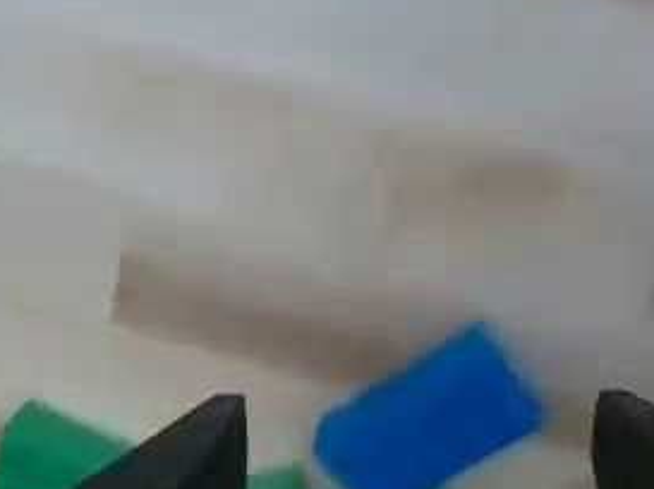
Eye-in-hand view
- Is the blue block at (456, 408) narrow enough to go between the gripper's fingers at their full opening of 3 inches?
A: No B: Yes
- B
- Would the blue block at (456, 408) need to be nudged right or left to be horizontally centred in the image?
A: left B: right
- A
